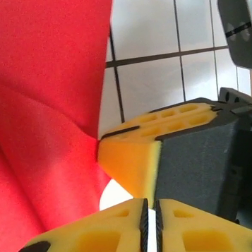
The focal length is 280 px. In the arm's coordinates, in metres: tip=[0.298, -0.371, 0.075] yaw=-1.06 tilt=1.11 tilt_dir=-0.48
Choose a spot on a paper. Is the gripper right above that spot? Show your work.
Paper: pixel (8, 94)
Spot straight below the gripper: (30, 188)
Error right in the picture ≈ -0.011 m
Error up in the picture ≈ 0.043 m
Picture right, in the arm's axes = (cos(yaw), sin(yaw)) = (cos(-1.06), sin(-1.06)) = (0.489, -0.872)
Picture up, in the arm's axes = (-sin(yaw), cos(yaw)) = (0.872, 0.489)
Move = error right × picture right + error up × picture up = -0.011 × (0.489, -0.872) + 0.043 × (0.872, 0.489) = (0.032, 0.031) m
Target = tip + move = (0.298, -0.371) + (0.032, 0.031) = (0.330, -0.340) m
Length of the move = √(0.032² + 0.031²) = 0.045 m
Lined up (within 0.02 m)? 0.045 ≥ 0.02, so no
